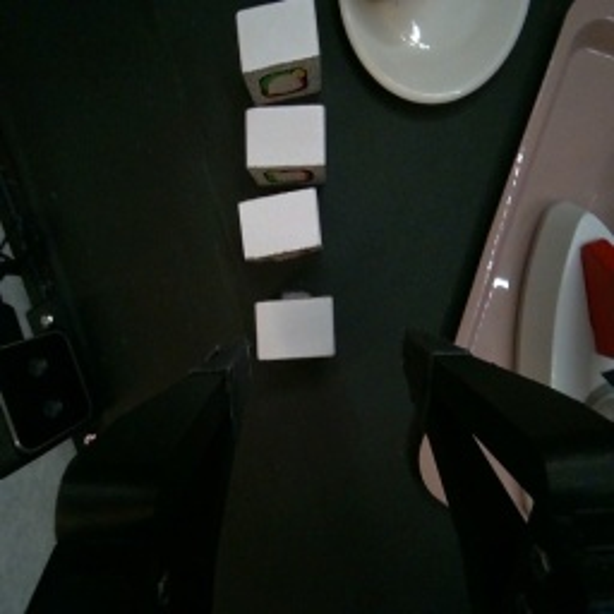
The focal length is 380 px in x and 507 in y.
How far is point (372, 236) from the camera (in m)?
0.215
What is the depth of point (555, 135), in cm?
20.9
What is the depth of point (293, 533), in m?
0.217
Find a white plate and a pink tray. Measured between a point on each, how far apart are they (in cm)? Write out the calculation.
White plate: pixel (432, 51), depth ~ 20.8 cm
Pink tray: pixel (567, 152), depth ~ 20.9 cm
Difference in the image plane ~ 8.6 cm
Depth difference = 20.9 - 20.8 = 0.1 cm
Total distance = sqrt(difference in the image plane**2 + depth difference**2) = sqrt(8.6**2 + 0.1**2) = 8.6 cm
